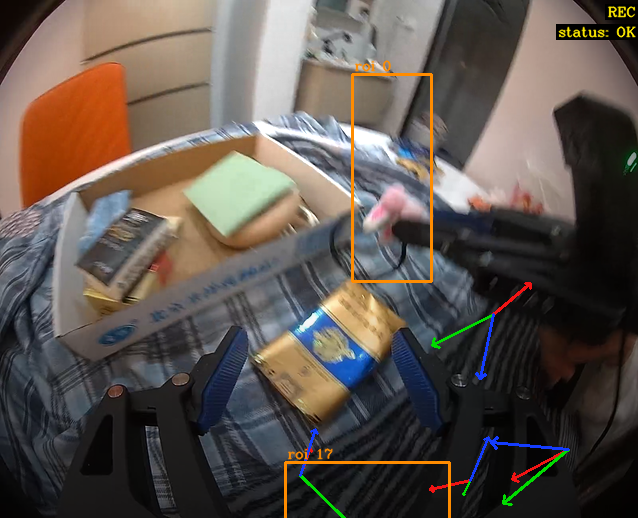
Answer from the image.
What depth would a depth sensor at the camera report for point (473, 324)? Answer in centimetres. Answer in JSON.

{"result_cm": 16.2}

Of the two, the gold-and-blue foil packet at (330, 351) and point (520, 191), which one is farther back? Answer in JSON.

{"result": "point (520, 191)"}

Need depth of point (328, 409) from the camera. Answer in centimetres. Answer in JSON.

{"result_cm": 11.8}

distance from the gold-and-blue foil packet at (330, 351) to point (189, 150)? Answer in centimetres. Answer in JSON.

{"result_cm": 25.5}

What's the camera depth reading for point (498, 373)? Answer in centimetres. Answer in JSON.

{"result_cm": 11.8}

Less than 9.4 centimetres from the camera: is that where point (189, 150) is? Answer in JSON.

{"result": false}

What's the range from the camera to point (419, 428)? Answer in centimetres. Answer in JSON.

{"result_cm": 11.3}

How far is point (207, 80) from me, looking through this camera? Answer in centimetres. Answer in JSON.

{"result_cm": 68.7}

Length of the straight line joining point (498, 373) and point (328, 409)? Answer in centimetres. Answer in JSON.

{"result_cm": 11.4}

